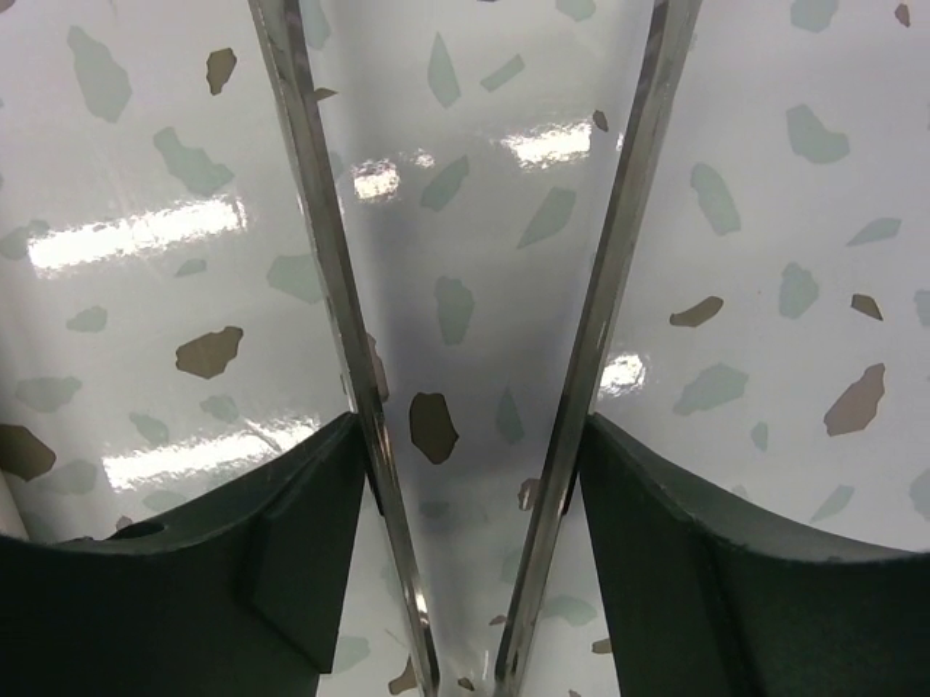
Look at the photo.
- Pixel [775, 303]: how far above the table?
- 0 millimetres
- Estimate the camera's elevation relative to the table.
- 143 millimetres
